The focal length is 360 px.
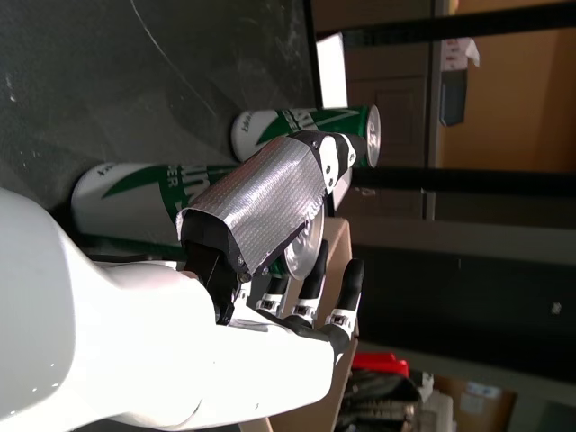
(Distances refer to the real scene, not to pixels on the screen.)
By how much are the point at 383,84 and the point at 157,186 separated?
67.74 inches

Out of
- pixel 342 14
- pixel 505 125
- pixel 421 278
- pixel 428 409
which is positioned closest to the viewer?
pixel 342 14

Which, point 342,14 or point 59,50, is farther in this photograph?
point 342,14

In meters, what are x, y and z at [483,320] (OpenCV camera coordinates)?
(1.300, 0.690, 2.359)

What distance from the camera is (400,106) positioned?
172.0cm

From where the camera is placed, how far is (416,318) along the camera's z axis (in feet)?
8.36

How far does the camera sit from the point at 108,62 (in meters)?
0.20

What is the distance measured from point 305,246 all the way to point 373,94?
5.694 feet

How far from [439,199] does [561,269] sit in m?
0.77

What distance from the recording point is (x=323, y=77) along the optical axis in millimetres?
552

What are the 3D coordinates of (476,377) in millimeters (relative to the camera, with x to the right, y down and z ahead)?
(1333, 1142, 2509)

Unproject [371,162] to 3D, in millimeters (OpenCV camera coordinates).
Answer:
(68, -47, 297)

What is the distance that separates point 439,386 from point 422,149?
8.839 feet

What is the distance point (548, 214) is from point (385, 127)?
101.1cm

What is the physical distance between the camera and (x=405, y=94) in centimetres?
168.0

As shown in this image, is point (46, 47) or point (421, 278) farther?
point (421, 278)

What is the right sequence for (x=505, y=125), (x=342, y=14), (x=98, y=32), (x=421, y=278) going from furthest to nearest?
(x=421, y=278)
(x=505, y=125)
(x=342, y=14)
(x=98, y=32)

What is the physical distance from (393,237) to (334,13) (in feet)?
4.16

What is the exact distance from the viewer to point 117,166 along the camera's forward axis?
0.625ft

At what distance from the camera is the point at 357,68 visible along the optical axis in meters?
1.69

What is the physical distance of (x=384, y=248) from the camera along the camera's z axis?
2.26 meters

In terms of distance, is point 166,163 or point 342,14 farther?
point 342,14

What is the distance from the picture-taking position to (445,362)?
2.56 metres
